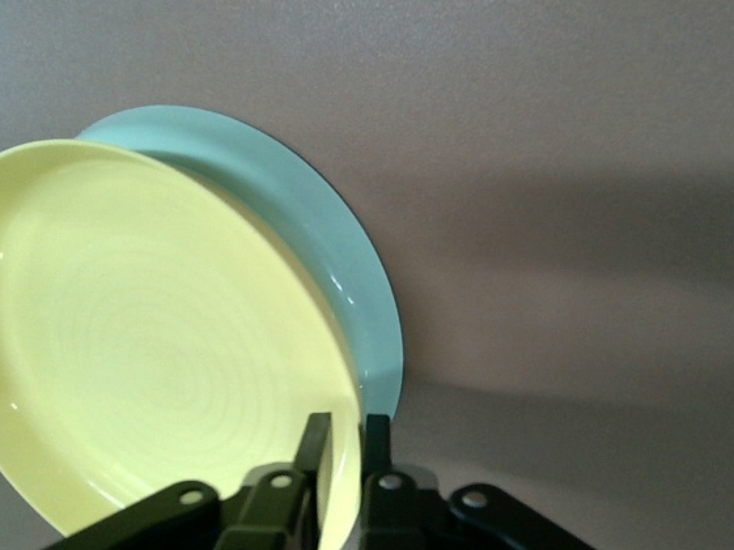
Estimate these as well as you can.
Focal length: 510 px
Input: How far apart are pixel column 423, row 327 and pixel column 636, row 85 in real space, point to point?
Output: approximately 102 millimeters
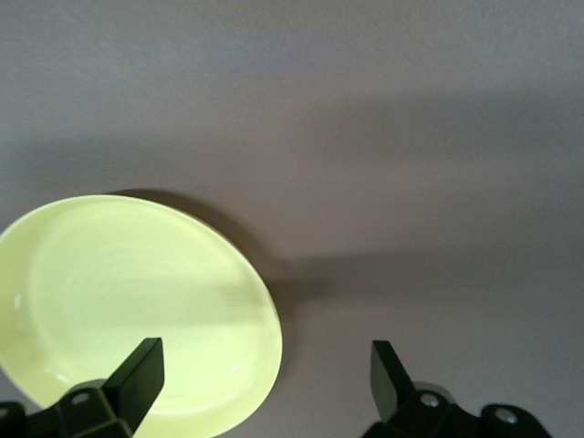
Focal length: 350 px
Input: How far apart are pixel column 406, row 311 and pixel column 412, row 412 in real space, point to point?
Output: approximately 128 millimeters
